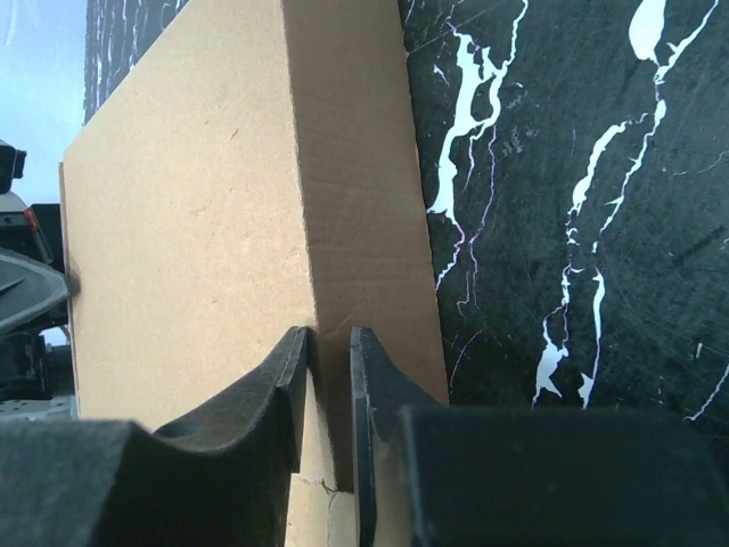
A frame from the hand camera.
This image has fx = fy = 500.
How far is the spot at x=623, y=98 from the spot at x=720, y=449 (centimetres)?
9.2 centimetres

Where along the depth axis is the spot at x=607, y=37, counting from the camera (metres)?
0.136 metres

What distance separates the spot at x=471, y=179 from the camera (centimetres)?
17.4 centimetres

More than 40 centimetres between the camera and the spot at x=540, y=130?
nope

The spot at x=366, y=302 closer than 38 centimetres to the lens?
yep

